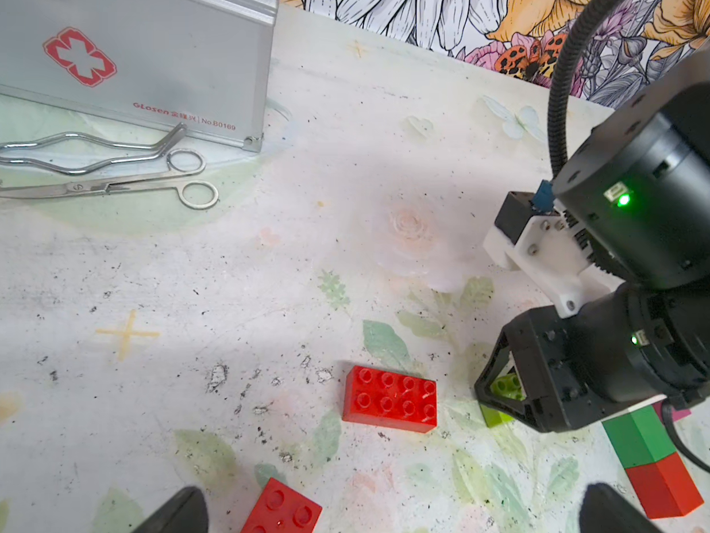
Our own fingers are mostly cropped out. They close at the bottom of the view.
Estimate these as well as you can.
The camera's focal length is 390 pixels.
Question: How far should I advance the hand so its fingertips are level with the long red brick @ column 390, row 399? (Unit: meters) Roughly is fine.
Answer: ~0.14 m.

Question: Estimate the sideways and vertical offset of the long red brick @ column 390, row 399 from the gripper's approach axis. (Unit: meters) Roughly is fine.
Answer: 0.01 m to the left and 0.09 m down.

